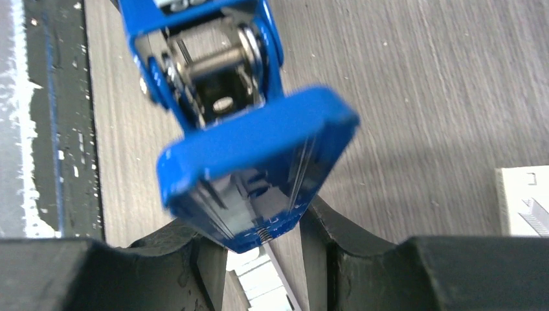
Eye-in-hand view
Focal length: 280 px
Question: Where along the depth axis is the spot at column 518, row 48, counting from the camera? Tell me briefly.
Answer: Roughly 172 millimeters.

Question: distance from camera to the spot at column 208, row 245? Tell me briefly.
Answer: Depth: 88 millimeters.

Question: In terms of depth, which comes first from the camera: the spot at column 443, row 142 or the spot at column 185, row 269? Answer in a sentence.
Answer: That would be the spot at column 185, row 269.

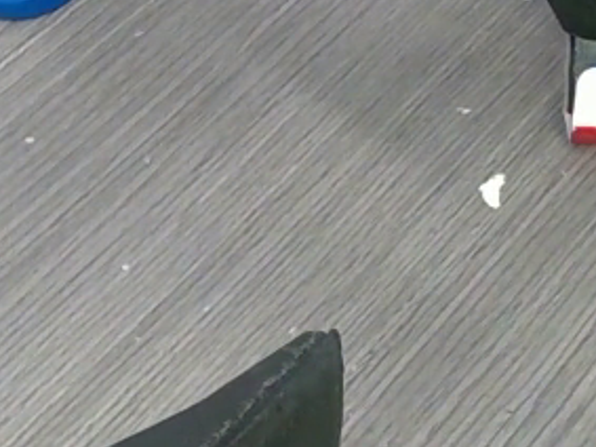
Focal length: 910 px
Question: Where along the depth axis is the spot at column 203, row 125, counting from the camera? Tell me briefly.
Answer: Roughly 270 millimeters.

Question: distance from camera to the spot at column 97, row 22? Tell me briefly.
Answer: Depth: 298 millimeters.

Question: In terms of depth, which comes first from the camera: the spot at column 333, row 403 or the spot at column 177, row 34? Answer in a sentence.
Answer: That would be the spot at column 333, row 403.

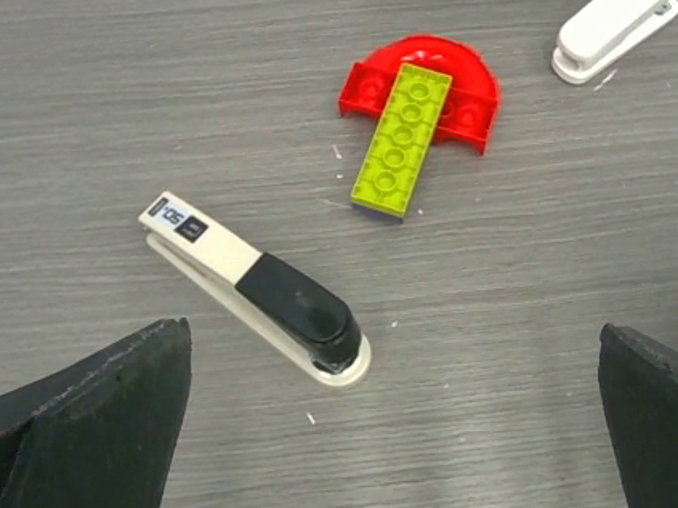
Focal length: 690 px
Question: Where along the depth axis is the spot at column 337, row 457, counting from the camera? Tell me briefly.
Answer: Roughly 370 millimeters.

Question: distance from camera to the spot at column 351, row 239? Tell me briefly.
Answer: Depth: 417 millimeters.

Question: In terms of depth, which comes first from the camera: the spot at column 157, row 15 or the spot at column 87, row 499? Answer in a sentence.
Answer: That would be the spot at column 87, row 499.

